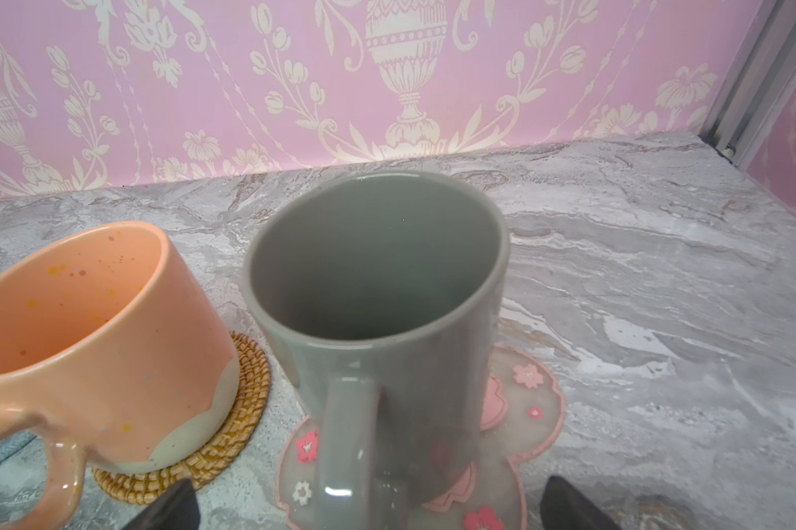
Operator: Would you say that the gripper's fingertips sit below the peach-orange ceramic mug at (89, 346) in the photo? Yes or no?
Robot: Yes.
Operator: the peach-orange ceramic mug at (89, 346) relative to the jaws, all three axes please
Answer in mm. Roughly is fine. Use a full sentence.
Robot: The displacement from the fingertips to the peach-orange ceramic mug in the end-effector frame is 95 mm to the left, 19 mm up and 41 mm forward.
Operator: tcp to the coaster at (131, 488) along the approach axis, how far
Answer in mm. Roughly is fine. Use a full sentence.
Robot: In the gripper's forward direction, the gap from the tips to the coaster at (131, 488) measures 62 mm.
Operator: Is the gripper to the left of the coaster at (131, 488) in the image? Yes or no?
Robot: No
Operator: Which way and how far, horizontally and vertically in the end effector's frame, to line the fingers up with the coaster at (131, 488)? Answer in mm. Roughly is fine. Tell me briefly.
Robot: It's 122 mm to the left and 79 mm down.
